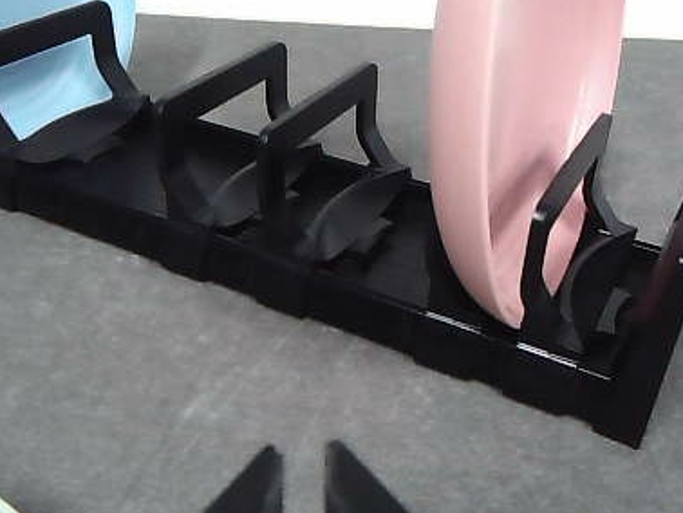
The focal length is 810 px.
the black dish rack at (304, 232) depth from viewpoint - 14.1 in
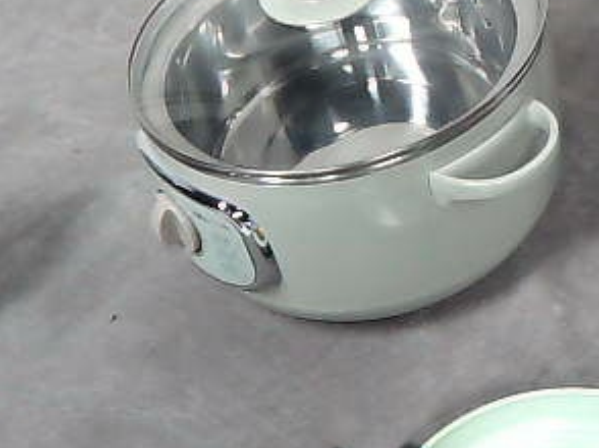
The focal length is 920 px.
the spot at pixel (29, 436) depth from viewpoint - 21.9 in
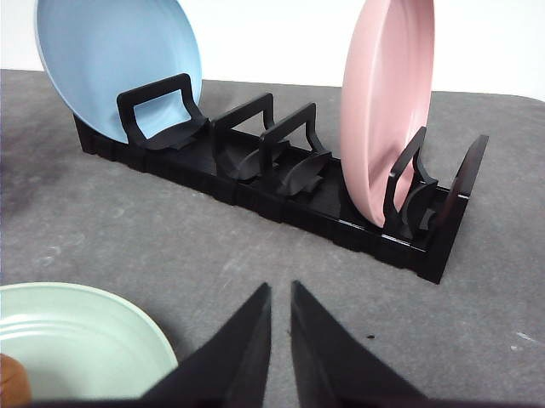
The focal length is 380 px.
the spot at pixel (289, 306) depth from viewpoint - 10.5 in
